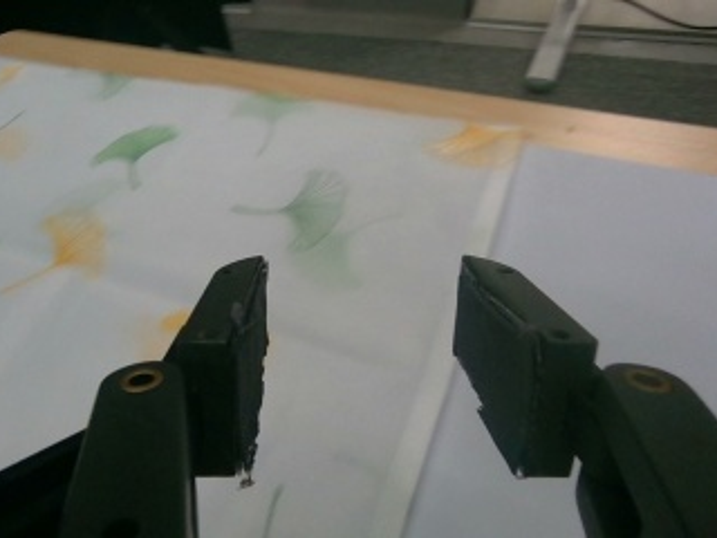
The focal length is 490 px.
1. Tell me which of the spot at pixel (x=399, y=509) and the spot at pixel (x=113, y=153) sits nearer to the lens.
spot at pixel (x=399, y=509)
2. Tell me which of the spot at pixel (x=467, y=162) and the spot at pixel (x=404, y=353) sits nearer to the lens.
spot at pixel (x=404, y=353)
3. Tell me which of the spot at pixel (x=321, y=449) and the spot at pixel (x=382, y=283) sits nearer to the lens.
spot at pixel (x=321, y=449)
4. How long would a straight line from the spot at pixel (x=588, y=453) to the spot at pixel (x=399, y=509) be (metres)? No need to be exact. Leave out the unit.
0.11
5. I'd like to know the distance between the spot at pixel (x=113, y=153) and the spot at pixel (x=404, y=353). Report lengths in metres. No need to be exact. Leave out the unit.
0.23
